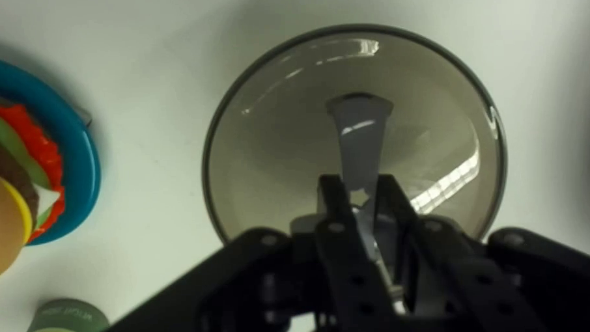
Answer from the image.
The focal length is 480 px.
Q1. Report the depth value at the table at (x=154, y=105).
(a) 5 cm
(b) 2 cm
(c) 10 cm
(d) 21 cm
A1. d

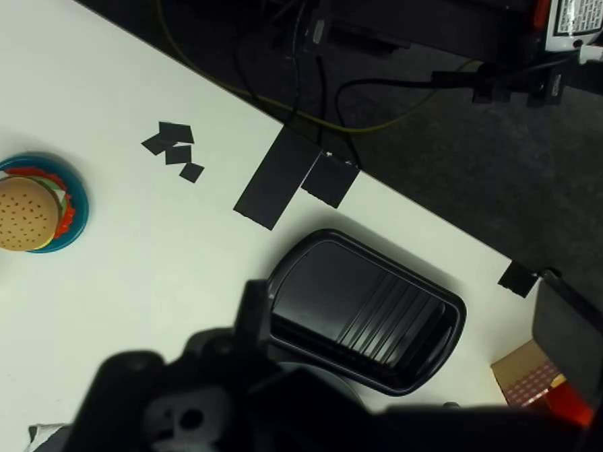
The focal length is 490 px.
Q2. Report the depth value at the toy burger at (x=19, y=214).
(a) 77 cm
(b) 44 cm
A2. b

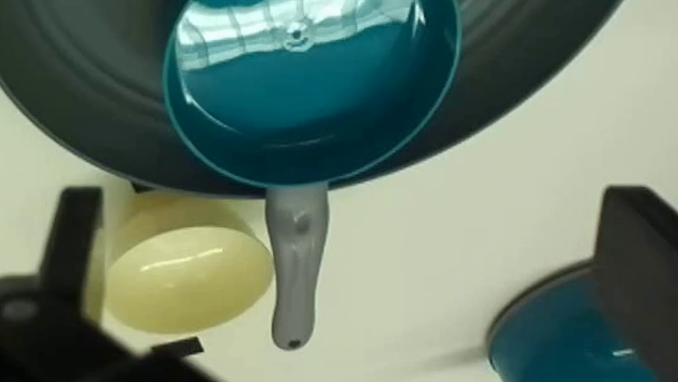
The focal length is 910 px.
Q3. Report the depth value at the spot at (x=637, y=116).
(a) 98 cm
(b) 49 cm
(c) 25 cm
A3. b

